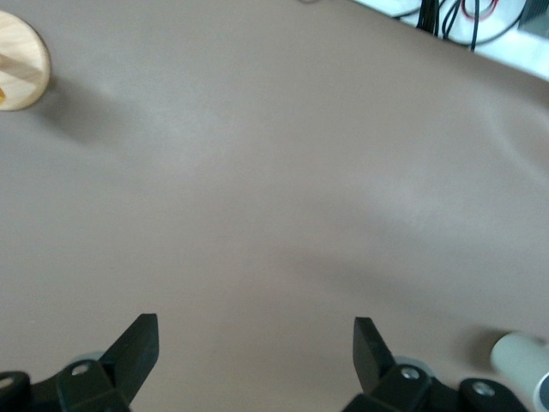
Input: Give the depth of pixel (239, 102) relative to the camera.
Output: Approximately 480 millimetres
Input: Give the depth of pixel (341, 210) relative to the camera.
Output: Approximately 508 millimetres
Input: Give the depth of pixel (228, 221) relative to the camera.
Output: Approximately 502 millimetres
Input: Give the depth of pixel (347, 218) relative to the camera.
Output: Approximately 510 millimetres
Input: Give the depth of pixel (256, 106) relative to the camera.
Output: Approximately 482 millimetres
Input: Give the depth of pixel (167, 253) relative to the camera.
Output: Approximately 505 millimetres
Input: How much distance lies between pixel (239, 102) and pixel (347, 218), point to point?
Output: Approximately 235 millimetres
